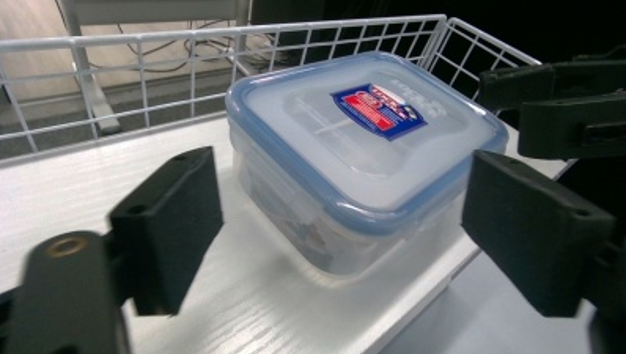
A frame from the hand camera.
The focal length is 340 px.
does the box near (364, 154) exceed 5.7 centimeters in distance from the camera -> Yes
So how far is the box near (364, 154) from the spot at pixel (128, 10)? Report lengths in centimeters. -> Approximately 157.1 centimeters
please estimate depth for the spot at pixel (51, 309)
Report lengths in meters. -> Approximately 0.057 meters
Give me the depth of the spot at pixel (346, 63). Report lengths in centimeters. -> Approximately 18.6 centimeters
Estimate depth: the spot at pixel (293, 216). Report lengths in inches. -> Approximately 5.5 inches
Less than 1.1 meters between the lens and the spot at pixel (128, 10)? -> No
